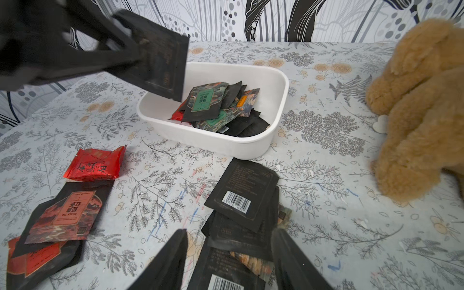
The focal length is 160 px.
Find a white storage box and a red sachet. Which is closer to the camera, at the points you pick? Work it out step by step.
White storage box: at (157, 108), depth ≈ 31.6 cm
Red sachet: at (95, 164), depth ≈ 26.6 cm
Comparison: 26.6 < 31.6
Closer to the camera: red sachet
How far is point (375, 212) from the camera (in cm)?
19.5
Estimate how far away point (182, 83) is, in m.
0.185
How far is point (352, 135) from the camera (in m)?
0.260
